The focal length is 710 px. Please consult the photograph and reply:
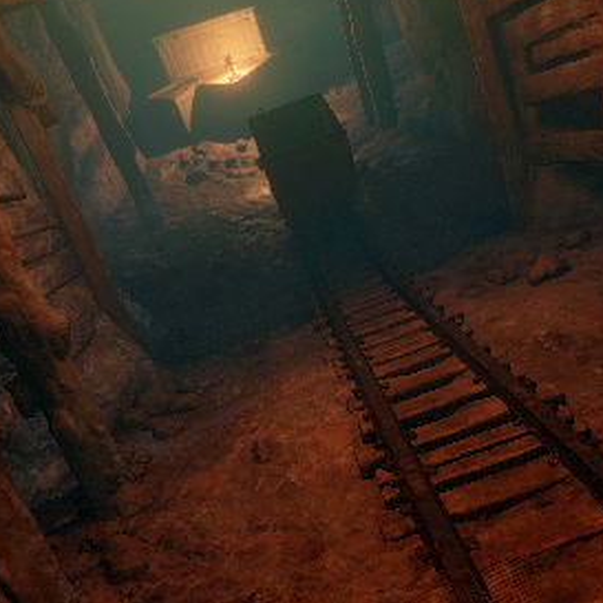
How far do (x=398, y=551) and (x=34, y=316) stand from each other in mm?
2689

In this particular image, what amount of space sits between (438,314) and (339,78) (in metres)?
10.9

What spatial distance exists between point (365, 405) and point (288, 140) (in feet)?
20.1

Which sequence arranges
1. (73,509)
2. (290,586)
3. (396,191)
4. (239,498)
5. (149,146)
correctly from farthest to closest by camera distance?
(149,146), (396,191), (73,509), (239,498), (290,586)

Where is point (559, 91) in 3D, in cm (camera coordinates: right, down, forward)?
(212, -166, 596)

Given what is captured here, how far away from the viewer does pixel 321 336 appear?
6778 mm

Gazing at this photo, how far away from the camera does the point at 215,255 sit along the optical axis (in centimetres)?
1022

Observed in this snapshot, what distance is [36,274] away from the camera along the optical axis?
5.79 meters

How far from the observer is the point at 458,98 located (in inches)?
388

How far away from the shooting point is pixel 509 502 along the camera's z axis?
3.02 m

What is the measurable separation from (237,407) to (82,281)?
2.52m

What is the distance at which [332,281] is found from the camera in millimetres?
8484

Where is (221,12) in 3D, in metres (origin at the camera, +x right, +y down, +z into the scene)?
(-1.44, -5.25, 14.08)

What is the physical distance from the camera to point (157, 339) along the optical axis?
8563mm

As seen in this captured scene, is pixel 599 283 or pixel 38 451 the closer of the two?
pixel 599 283

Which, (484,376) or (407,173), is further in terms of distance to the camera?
(407,173)

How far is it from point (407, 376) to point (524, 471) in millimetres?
1678

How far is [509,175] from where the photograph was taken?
7165 mm

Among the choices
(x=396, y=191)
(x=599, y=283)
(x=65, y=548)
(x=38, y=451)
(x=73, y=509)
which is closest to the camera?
(x=65, y=548)

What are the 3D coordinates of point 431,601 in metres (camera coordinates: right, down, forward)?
(0.48, 1.11, 2.45)

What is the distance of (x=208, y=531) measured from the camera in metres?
3.91

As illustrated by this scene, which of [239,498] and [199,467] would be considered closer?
[239,498]

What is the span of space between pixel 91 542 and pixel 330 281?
4.89 m
